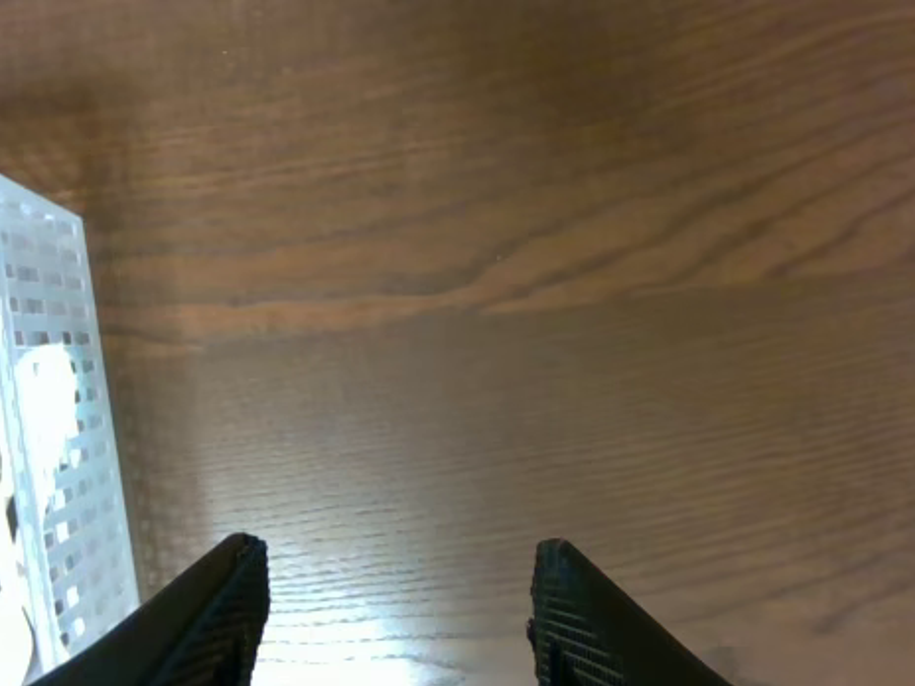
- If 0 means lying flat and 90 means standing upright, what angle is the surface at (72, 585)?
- Roughly 84°.
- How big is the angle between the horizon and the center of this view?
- Roughly 87°.
